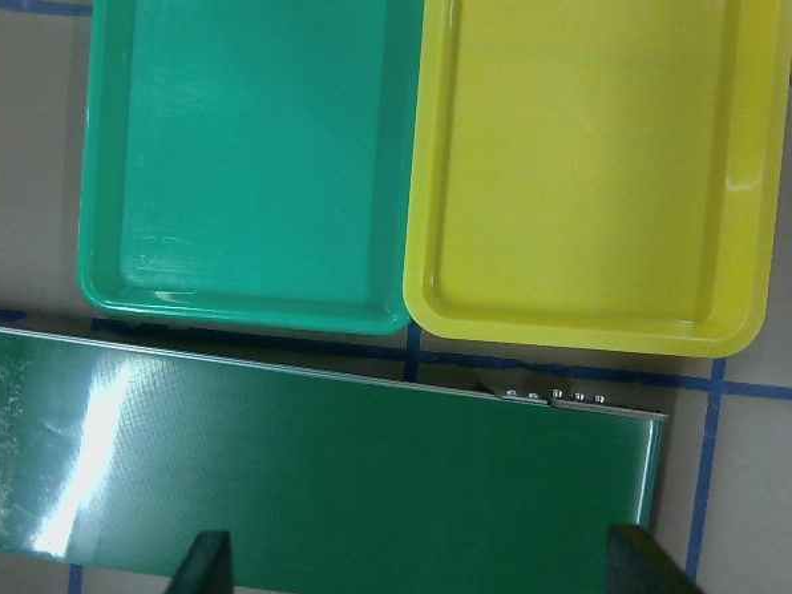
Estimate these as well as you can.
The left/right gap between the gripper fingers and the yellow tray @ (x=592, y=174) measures 16 centimeters to the right.
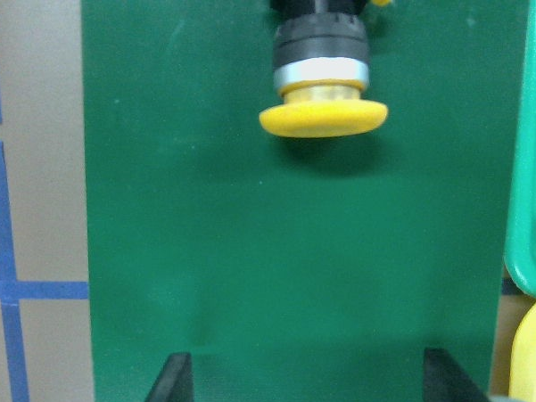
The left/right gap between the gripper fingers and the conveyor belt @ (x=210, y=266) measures 3 centimeters to the left.
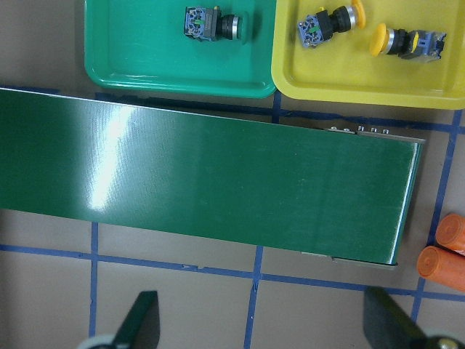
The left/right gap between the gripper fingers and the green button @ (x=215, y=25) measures 4 centimeters to the left.
